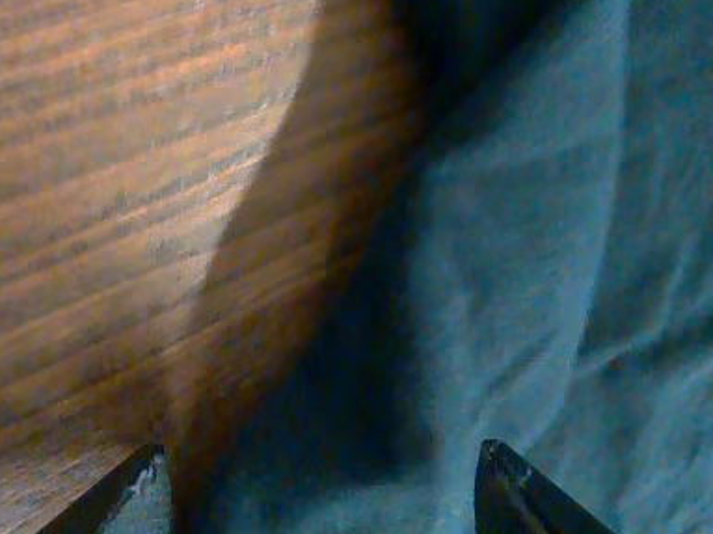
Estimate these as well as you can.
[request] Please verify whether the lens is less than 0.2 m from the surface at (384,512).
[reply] yes
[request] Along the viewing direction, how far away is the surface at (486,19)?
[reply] Maybe 0.115 m.
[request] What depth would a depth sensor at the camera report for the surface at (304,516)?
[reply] It's roughly 0.113 m from the lens.
